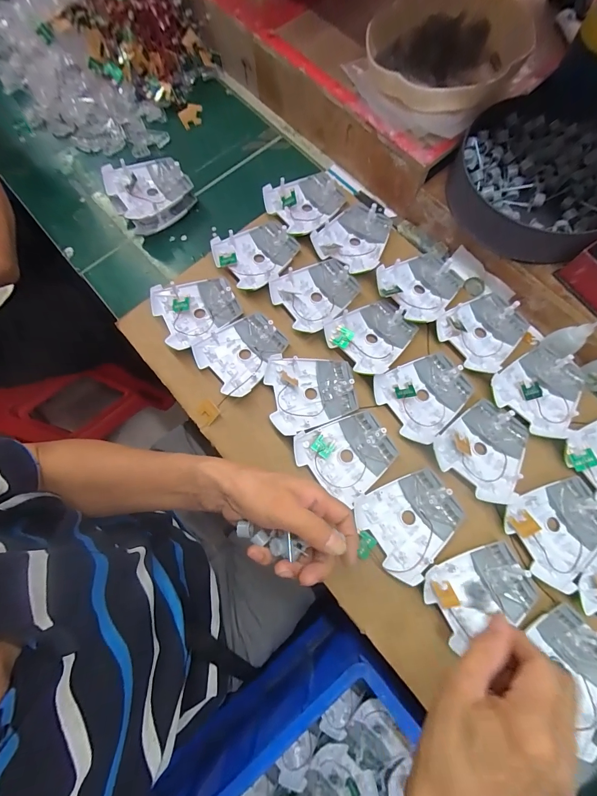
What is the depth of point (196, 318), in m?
0.460
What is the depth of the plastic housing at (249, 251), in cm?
49.1
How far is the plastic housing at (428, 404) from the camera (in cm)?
42.8
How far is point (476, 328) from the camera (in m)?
0.445
